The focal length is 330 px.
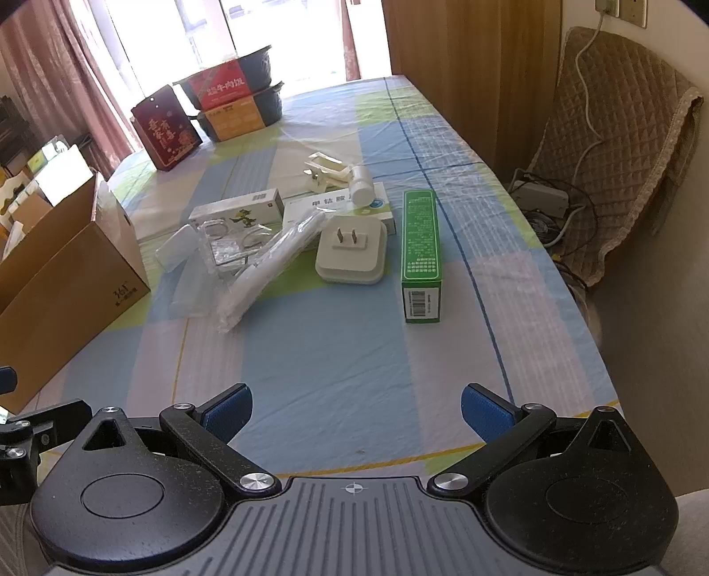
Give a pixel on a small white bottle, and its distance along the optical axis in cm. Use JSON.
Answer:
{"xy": [364, 184], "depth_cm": 33.7}

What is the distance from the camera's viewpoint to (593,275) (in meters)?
0.65

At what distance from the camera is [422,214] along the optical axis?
28.4cm

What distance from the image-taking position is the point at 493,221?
1.126 ft

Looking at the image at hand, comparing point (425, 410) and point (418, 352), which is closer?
point (425, 410)

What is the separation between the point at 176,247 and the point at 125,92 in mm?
1729

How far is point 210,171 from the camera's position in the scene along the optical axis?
0.53 metres

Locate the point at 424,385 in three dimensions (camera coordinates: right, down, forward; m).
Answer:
(0.057, 0.063, 0.255)

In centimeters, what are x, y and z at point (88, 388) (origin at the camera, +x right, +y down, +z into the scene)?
(-32.8, 10.2, 30.4)

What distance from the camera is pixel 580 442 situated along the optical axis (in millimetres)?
61

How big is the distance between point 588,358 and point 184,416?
0.30 m

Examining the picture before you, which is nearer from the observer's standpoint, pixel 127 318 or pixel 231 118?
pixel 127 318

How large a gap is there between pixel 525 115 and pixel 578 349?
0.87 m

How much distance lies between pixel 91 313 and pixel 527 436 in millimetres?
458

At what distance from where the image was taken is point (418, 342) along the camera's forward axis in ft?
0.91

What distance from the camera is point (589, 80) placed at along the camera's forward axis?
1.584 feet

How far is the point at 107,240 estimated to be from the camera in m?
0.30

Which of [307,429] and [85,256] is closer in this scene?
[307,429]
